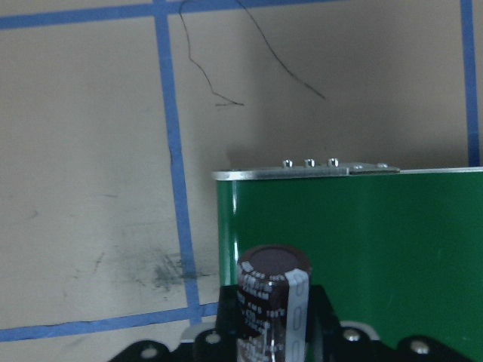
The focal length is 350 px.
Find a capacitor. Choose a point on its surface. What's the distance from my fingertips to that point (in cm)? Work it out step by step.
Where the fingertips would meet: at (270, 307), depth ≈ 16.0 cm
Capacitor: at (274, 271), depth ≈ 13.6 cm
Ahead = object depth − fingertip depth = 13.6 − 16.0 = -2.4 cm
Right of the fingertips ≈ 0.0 cm
Down from the fingertips ≈ -2.3 cm
Distance = √(ahead² + right² + down²) = √((-2.4)² + 0.0² + (-2.3)²) = 3.3 cm
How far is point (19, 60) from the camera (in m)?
0.267
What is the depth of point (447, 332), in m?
0.232
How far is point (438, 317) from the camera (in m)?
0.231
